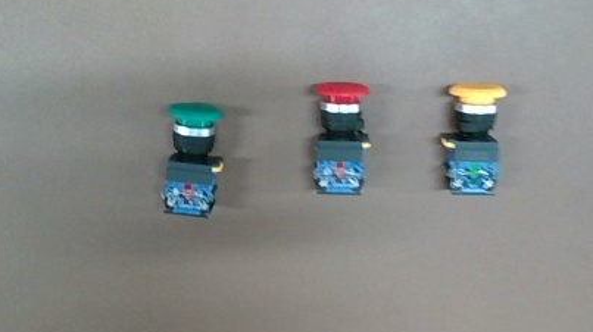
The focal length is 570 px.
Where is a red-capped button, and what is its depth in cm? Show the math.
Location: (337, 91)
Opposite edges: (317, 93), (368, 93)
Span in pixels = 368 - 317 = 51 px
True span ~ 3.6 cm
Depth = focal length * true span / span in pixels = 570 * 3.6 / 51 = 40.2 cm
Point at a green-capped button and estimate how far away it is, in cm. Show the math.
Location: (187, 113)
Opposite edges: (169, 115), (222, 115)
Span in pixels = 222 - 169 = 53 px
True span ~ 3.5 cm
Depth = focal length * true span / span in pixels = 570 * 3.5 / 53 = 37.6 cm
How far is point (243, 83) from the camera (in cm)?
41.4
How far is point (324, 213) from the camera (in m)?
0.445
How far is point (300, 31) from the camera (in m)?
0.404
